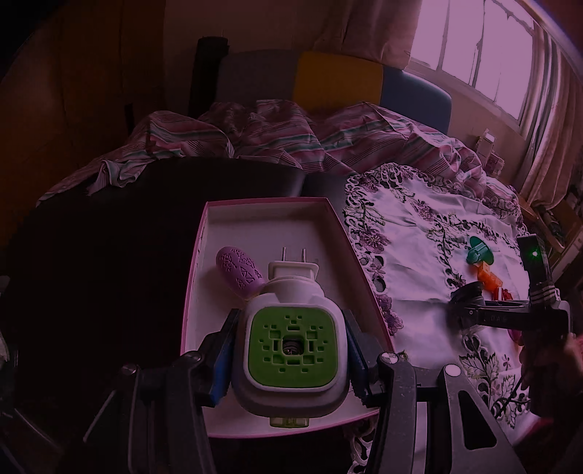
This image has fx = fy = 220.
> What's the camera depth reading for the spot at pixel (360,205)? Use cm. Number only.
40.1
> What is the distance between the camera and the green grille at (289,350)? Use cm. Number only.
8.6
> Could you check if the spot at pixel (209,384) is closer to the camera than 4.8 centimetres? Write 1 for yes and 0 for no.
0
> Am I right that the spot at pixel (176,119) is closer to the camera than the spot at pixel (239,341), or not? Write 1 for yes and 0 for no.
0
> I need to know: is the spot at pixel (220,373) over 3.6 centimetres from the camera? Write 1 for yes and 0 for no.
1
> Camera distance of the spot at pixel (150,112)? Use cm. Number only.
94.1
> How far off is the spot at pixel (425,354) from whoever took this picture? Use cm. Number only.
20.4
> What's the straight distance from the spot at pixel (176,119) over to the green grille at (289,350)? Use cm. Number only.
78.3
